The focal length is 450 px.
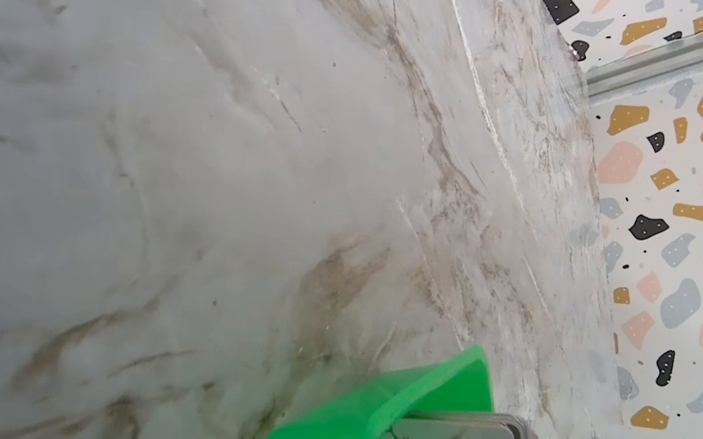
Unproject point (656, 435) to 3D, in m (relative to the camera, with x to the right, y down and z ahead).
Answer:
(0.373, 0.248, 0.537)

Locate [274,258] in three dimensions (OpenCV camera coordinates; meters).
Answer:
(-0.025, 0.012, 0.147)

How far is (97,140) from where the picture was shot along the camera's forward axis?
0.363 ft

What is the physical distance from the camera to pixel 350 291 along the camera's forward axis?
173 millimetres

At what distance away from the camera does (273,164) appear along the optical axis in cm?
15.3

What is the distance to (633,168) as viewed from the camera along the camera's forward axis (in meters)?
0.60

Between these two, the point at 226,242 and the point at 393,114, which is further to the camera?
the point at 393,114

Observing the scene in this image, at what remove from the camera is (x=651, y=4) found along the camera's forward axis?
1.670ft

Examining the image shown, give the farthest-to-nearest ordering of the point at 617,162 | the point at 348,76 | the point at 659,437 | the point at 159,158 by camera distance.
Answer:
the point at 617,162 → the point at 659,437 → the point at 348,76 → the point at 159,158

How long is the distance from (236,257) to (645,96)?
666 mm

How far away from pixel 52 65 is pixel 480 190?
0.23 meters

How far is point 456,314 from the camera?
0.772 ft

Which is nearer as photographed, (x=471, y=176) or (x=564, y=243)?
(x=471, y=176)

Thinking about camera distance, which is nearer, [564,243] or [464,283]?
[464,283]

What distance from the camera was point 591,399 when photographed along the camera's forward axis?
41.5 cm

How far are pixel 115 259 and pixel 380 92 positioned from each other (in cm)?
13.8

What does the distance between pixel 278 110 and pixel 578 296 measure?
37.7 centimetres

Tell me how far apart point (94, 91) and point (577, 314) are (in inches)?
16.60

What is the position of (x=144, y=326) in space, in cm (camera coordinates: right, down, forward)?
(-5.1, 2.5, 11.3)

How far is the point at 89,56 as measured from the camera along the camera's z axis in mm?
112

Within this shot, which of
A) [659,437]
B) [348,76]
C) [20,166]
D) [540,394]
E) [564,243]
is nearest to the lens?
[20,166]

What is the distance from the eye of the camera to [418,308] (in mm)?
208

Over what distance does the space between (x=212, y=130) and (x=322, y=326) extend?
0.07 meters
